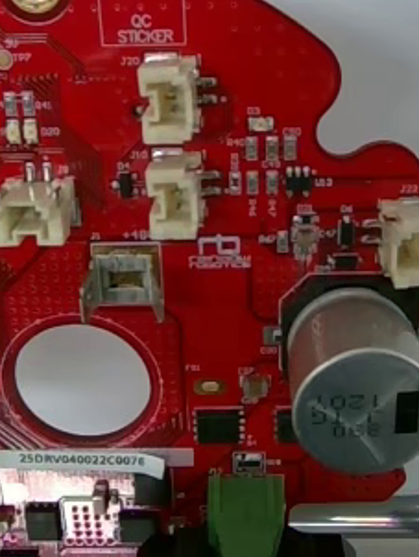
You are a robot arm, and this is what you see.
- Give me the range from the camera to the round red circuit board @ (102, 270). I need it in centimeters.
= 10.3
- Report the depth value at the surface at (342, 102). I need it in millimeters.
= 122
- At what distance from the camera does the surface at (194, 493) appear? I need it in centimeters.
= 12.0
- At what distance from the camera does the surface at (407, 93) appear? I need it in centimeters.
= 12.2
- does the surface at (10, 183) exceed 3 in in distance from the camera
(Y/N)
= Y.
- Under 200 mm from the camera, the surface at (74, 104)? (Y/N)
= Y.
